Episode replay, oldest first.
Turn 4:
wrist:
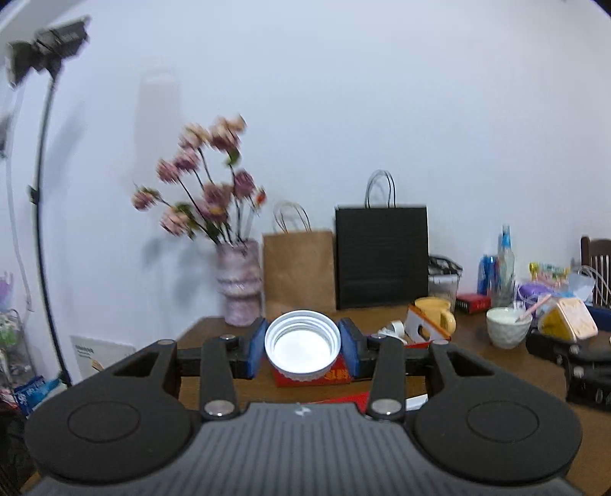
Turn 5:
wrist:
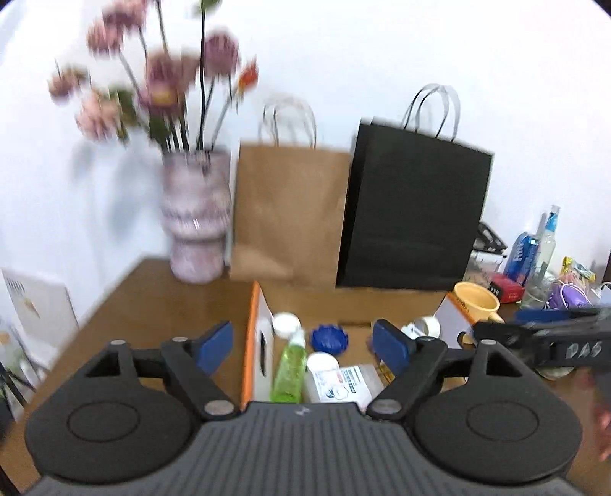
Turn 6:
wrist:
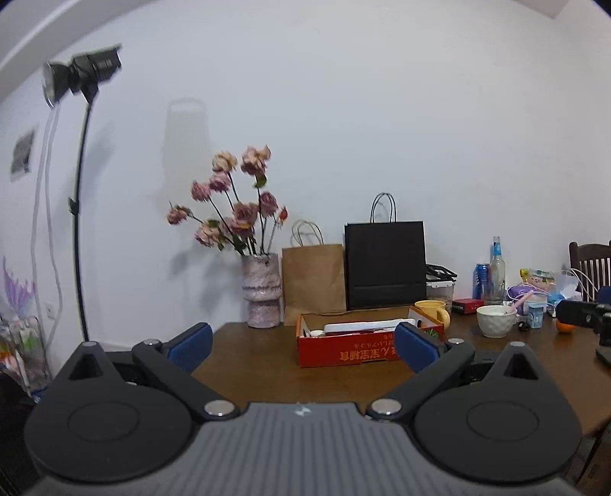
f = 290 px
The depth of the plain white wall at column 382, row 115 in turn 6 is 38.0 in.
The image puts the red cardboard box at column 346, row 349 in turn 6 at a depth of 22.5 in.
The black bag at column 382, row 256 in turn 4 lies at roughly 29.6 in from the camera.
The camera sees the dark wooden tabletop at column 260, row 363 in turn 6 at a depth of 24.1 in.
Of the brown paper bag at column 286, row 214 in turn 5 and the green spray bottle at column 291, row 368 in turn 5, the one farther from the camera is the brown paper bag.
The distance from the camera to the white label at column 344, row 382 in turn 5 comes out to 11.4 in.
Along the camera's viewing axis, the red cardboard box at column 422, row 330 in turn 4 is 23.3 in out.
